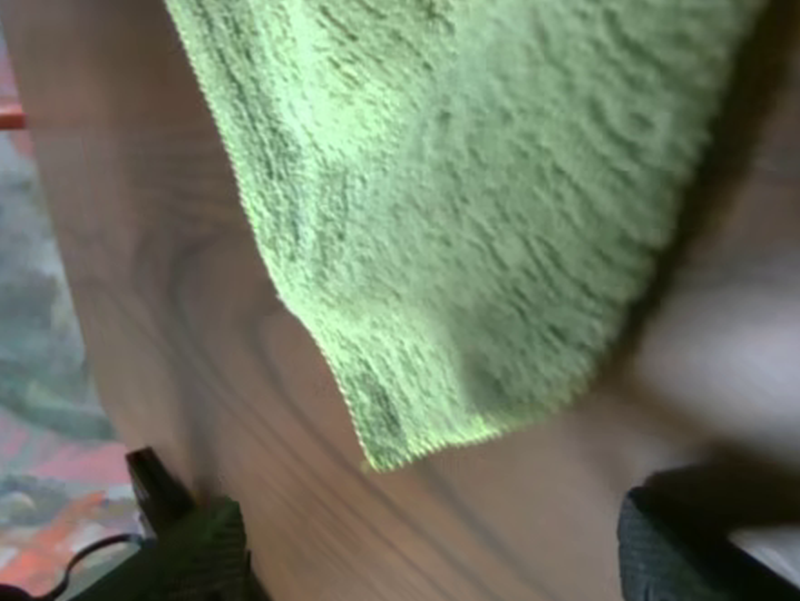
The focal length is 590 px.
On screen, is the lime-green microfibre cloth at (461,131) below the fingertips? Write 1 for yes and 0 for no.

0.

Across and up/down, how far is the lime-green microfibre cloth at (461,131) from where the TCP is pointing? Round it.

1 cm to the right; 6 cm up.

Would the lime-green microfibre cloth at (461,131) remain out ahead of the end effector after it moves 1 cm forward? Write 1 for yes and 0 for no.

1

